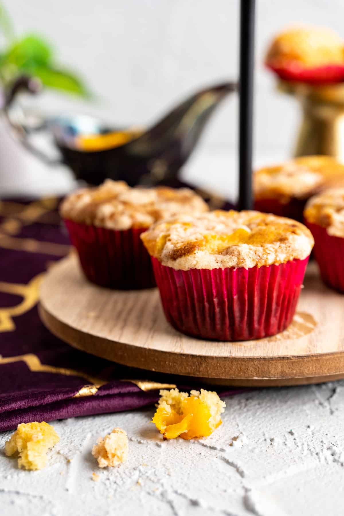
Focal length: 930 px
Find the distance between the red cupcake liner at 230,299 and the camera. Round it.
39cm

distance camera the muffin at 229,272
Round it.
38cm

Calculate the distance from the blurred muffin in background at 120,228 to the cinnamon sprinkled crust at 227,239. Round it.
7cm

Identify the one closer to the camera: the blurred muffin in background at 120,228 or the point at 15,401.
the point at 15,401

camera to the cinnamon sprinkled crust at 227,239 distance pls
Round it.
39cm

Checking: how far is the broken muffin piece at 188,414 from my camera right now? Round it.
36cm

